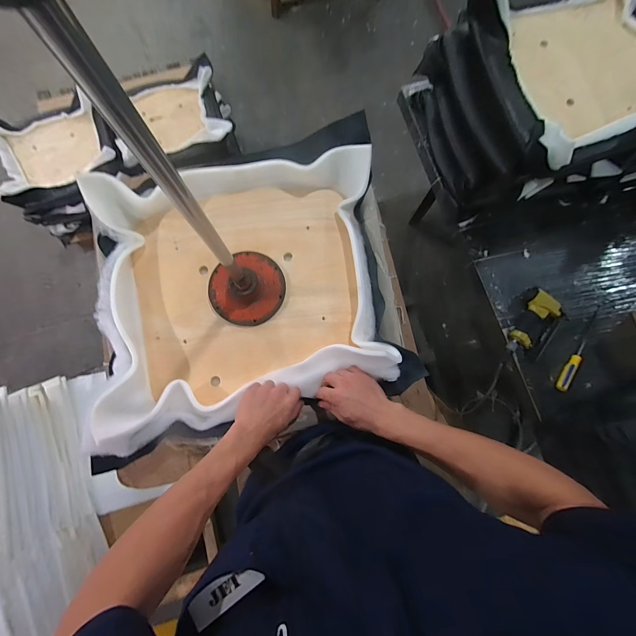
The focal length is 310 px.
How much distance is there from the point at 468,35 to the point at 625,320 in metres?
1.000

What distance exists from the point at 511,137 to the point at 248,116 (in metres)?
1.719

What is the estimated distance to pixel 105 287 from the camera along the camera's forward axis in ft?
1.827

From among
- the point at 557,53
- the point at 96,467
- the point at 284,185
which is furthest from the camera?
the point at 557,53

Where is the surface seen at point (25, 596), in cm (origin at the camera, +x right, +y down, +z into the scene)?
(-97.5, 92.8, 103.2)

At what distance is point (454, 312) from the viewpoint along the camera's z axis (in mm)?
1854

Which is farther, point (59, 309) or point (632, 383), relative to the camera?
point (59, 309)

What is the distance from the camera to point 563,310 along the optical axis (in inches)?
38.09

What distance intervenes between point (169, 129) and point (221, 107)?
0.429m

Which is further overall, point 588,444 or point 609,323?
point 609,323

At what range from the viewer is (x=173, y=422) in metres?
0.524

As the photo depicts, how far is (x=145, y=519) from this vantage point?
35.7cm

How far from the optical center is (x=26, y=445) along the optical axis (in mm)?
1141

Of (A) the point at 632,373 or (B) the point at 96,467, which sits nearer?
(B) the point at 96,467

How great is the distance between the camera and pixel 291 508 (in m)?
0.313

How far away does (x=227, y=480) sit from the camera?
40.8 centimetres

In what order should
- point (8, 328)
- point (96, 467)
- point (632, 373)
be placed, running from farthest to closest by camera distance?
point (8, 328) > point (632, 373) > point (96, 467)

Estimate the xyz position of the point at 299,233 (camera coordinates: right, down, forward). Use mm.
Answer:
(-39, -176, 647)

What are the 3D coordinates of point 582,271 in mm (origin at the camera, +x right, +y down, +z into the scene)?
(878, -155, 1030)

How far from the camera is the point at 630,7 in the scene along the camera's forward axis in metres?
0.805

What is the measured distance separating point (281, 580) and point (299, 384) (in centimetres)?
34.9

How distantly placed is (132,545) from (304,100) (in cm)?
239.6

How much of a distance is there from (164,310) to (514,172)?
0.894m
